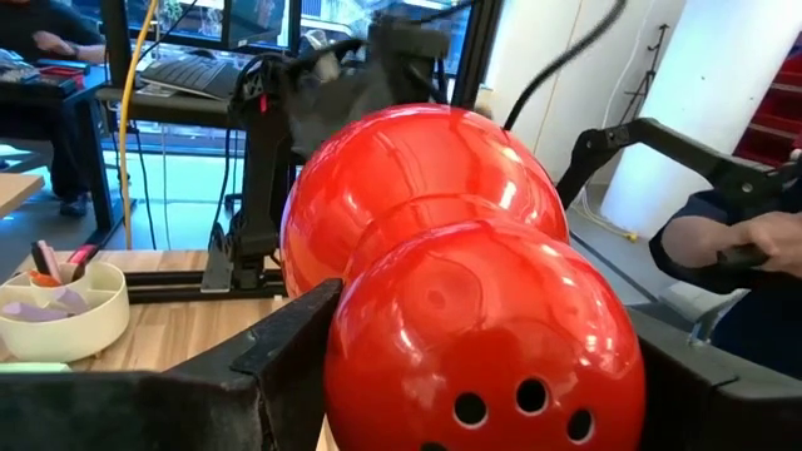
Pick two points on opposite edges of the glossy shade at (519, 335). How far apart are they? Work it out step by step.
True size ≈ 5.4 cm
Edge pixels: (330, 335), (634, 335)
Size in pixels = 634 − 330 = 304 px
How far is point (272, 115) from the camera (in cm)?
56.8
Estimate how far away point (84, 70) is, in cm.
177.4
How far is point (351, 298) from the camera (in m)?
0.079
